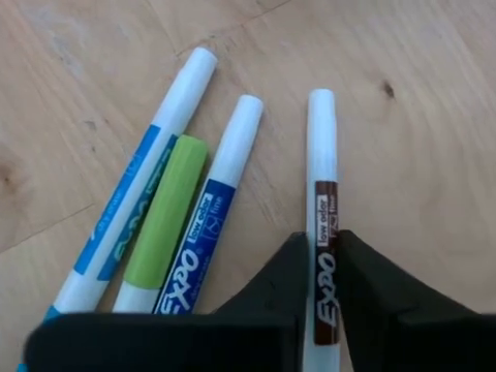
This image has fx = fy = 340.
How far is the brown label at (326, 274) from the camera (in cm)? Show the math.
Actual span ≈ 4.6 cm
Edges: (326, 182), (326, 344)
Span in pixels = 344 - 182 = 162 px
Distance from the camera = focal length * actual span / span in pixels = 340 * 4.6 / 162 = 9.7 cm
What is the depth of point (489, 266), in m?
0.105
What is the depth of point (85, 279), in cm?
9.2
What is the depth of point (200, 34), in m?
0.103
